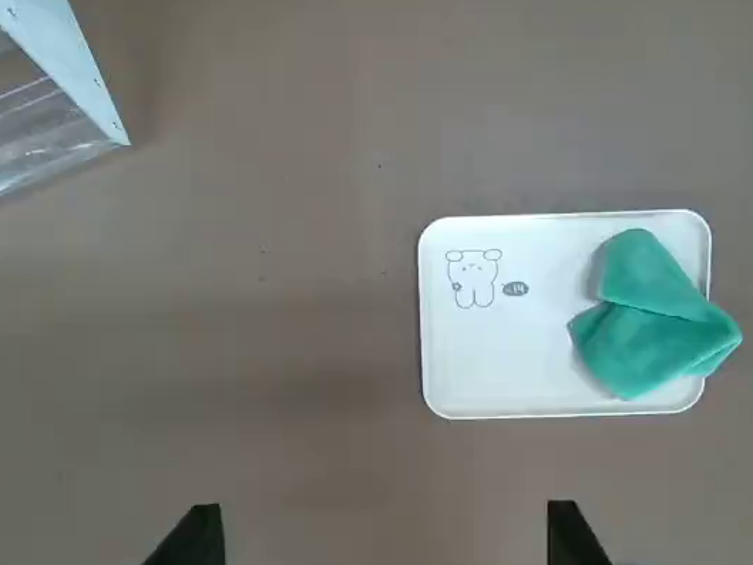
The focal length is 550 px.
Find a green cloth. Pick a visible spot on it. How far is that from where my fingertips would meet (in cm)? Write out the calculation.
Where the fingertips would meet: pixel (390, 505), depth ~ 15.6 cm
Green cloth: pixel (655, 316), depth ~ 55.4 cm
Forward = object depth - fingertip depth = 55.4 - 15.6 = 39.8 cm
Right of the fingertips ~ 24.5 cm
Down from the fingertips ~ -5.1 cm
Total distance = sqrt(forward**2 + right**2 + down**2) = sqrt(39.8**2 + 24.5**2 + (-5.1)**2) = 47.0 cm
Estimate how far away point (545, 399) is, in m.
0.609
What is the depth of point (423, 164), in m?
0.575
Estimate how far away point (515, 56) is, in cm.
55.6
